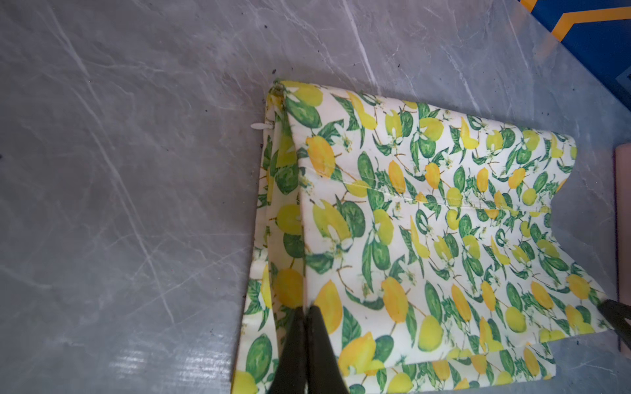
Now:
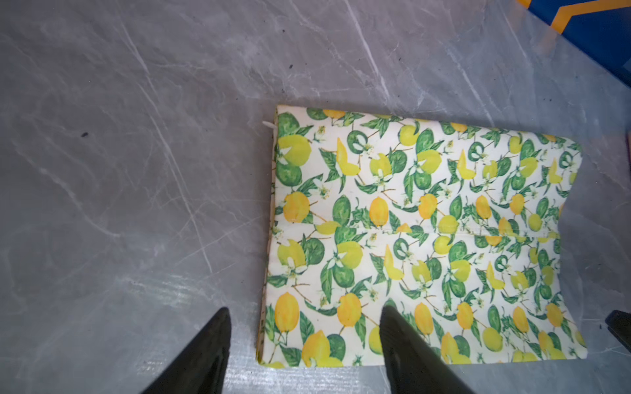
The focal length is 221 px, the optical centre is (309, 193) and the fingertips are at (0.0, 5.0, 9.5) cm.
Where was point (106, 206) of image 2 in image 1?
[31, 251]
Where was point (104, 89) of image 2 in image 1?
[25, 96]
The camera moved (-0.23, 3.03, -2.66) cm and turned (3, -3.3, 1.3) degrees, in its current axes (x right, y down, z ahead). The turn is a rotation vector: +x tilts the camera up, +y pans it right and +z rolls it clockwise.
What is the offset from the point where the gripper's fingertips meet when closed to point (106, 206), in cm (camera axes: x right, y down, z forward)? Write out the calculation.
In image 1: (31, 251)
Lens distortion: small
With the camera's turn undone = (31, 251) rotated by (-3, 3.3, -1.3) degrees = (59, 265)
Shift in y = 265 − 206 = 59 px
Pixels from centre = 265 − 193 = 72 px
Depth = (focal length × move down − pixels from centre × move ahead) ÷ shift = (221 × 3.03 − 72 × (-2.66)) ÷ 59 = (669.63 − (-191.52)) ÷ 59 = 861.15 ÷ 59 = 14.6 cm
Right of the camera = (x − centre x) × depth ÷ focal length = (106 − 309) × 14.6 ÷ 221 = -13.4 cm
Down from the camera = (y − centre y) × depth ÷ focal length = (206 − 193) × 14.6 ÷ 221 = 0.9 cm
Offset = (right, down, depth) − fingertips = (-13.4, 0.9, 14.6) − (0.0, 5.0, 9.5) = (-13.4, -4.1, 5.1) cm
Between the fingers? no
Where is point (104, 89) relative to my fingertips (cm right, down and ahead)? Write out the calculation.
In image 1: (25, 96)
Lens distortion: small
With the camera's turn undone = (25, 96) rotated by (-3, 3.3, -1.3) degrees = (60, 121)
Shift in x = 60 − 104 = -44 px
Pixels from centre = 60 − 309 = -249 px
Depth = (focal length × move right − pixels from centre × move ahead) ÷ shift = (221 × (-0.23) − (-249) × (-2.66)) ÷ (-44) = (-50.83 − 662.34) ÷ (-44) = -713.17 ÷ (-44) = 16.2 cm
Right of the camera ≈ -15.0 cm
Down from the camera ≈ -7.1 cm
Offset = (right, down, depth) − fingertips = (-15.0, -7.1, 16.2) − (0.0, 5.0, 9.5) = (-15.0, -12.1, 6.7) cm
Between the fingers? no
